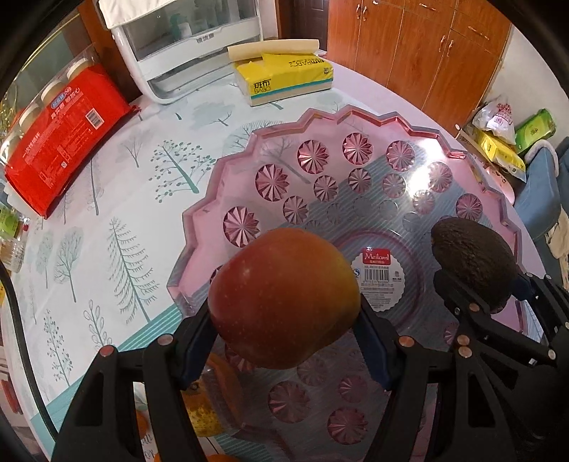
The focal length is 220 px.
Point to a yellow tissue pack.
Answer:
[285,76]

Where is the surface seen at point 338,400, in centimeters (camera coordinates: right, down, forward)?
(3.6, 10.5, 11.2)

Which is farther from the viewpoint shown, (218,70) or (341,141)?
(218,70)

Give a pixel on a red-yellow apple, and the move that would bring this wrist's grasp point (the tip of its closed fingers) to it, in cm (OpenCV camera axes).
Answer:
(283, 297), offset (0.0, -1.6, -5.9)

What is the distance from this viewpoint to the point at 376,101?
0.273 m

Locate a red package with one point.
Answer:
[64, 142]

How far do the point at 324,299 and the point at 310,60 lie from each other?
334 mm

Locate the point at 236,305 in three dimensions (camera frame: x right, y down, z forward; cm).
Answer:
(-1.6, 2.3, 7.3)

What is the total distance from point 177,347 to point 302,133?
6.64 inches

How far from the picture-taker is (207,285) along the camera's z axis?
122 mm

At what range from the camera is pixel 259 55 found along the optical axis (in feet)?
0.757

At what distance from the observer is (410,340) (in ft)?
0.226

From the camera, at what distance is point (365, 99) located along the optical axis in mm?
274

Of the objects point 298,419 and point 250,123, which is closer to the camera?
point 298,419

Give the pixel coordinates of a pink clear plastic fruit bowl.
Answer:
[356, 121]

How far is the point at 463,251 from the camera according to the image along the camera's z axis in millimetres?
104

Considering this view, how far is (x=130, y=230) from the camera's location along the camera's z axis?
21.0 cm

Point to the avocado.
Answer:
[473,261]

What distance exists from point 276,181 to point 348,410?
0.572 ft

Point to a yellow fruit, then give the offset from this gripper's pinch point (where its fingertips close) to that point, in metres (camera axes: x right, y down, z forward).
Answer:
(203,409), offset (-0.048, 0.067, -0.034)

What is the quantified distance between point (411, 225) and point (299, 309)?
16.2 centimetres

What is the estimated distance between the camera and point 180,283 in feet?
0.365
